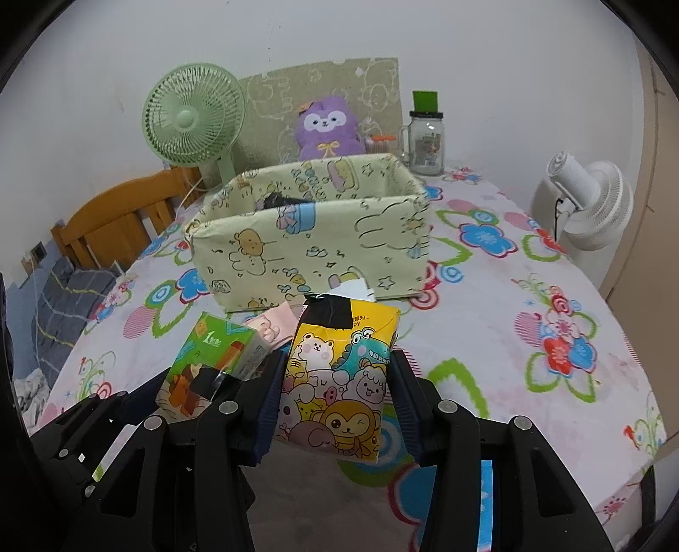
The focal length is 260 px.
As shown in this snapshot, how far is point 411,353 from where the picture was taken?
18.9 centimetres

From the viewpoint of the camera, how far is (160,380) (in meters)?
0.134

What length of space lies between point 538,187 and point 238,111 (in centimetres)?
84.4

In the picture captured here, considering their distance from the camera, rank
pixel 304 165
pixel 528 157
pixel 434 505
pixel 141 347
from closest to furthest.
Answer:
1. pixel 434 505
2. pixel 141 347
3. pixel 304 165
4. pixel 528 157

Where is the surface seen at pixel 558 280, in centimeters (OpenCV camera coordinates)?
(25.1, -1.2, 21.9)

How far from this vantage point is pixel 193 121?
1.116 feet

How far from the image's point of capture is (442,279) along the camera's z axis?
0.246 m

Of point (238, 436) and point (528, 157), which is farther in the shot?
point (528, 157)

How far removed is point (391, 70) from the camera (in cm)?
44.4

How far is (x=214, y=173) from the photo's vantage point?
0.620 metres

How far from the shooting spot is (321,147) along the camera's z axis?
47.2 centimetres

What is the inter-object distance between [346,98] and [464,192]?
362mm

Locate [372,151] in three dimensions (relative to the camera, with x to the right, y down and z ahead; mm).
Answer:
(78, -308, 518)

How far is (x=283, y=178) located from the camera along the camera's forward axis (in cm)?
29.4

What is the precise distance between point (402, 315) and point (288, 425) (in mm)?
148

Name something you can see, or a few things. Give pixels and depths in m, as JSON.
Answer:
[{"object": "yellow tissue pack", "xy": [343, 339], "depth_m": 0.113}, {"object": "green pack", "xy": [216, 344], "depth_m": 0.135}, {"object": "pink pack", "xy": [271, 322], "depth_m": 0.210}]

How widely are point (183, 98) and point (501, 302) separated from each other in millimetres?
561

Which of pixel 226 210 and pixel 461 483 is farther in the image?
pixel 226 210
